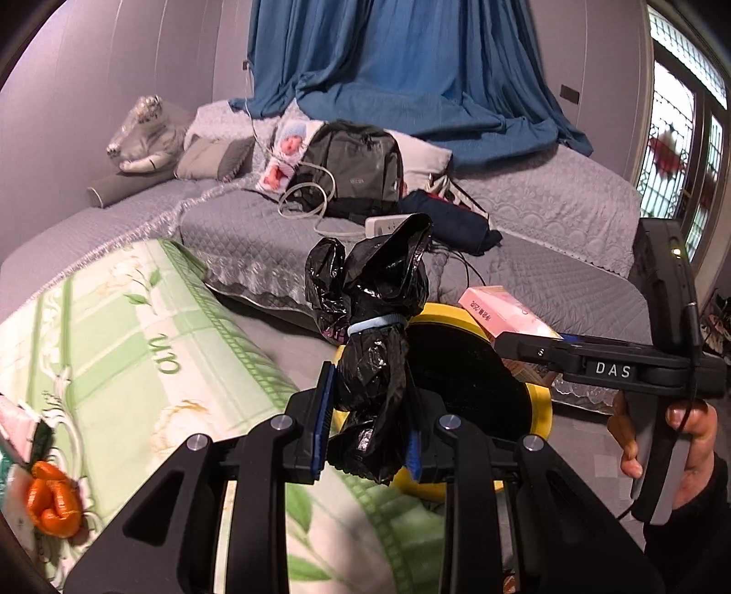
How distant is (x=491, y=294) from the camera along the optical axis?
0.643 feet

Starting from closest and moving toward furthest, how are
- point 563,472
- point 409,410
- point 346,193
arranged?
point 563,472, point 409,410, point 346,193

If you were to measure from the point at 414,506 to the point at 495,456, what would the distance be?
0.523 ft

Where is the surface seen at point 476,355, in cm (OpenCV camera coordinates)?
(16.6, 8.8, 39.2)

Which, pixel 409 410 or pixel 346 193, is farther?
pixel 346 193

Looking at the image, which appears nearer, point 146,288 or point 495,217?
point 146,288

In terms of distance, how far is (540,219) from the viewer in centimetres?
101.8

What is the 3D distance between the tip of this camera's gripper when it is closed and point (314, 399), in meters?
0.044

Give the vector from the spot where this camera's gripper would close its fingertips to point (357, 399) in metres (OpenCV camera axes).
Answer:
(-0.003, 0.003, -0.031)

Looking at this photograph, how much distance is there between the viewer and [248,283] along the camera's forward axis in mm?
881

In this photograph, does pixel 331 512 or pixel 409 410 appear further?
pixel 331 512

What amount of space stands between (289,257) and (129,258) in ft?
1.521

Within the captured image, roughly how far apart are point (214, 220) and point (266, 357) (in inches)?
29.88

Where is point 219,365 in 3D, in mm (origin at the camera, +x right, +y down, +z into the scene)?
(-142, 66, 241)

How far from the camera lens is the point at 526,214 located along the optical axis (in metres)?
1.036

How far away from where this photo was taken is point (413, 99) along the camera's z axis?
1.085 meters

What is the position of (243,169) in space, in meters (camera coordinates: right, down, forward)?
(-0.667, -0.693, 1.314)

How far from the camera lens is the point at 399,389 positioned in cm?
9.1

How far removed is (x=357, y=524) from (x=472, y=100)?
1.501 metres

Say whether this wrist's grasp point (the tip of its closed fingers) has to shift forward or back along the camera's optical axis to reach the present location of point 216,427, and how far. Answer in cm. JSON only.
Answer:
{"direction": "forward", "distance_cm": 5.3}

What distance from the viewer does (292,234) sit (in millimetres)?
781

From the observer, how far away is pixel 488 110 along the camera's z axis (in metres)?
0.969

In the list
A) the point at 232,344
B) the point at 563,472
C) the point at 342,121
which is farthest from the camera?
the point at 342,121

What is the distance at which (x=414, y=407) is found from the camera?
8.8cm

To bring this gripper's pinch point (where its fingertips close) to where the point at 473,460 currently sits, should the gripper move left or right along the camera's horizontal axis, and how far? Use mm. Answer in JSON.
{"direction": "right", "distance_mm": 29}

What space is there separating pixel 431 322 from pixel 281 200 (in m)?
0.744

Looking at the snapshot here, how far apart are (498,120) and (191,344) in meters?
1.311
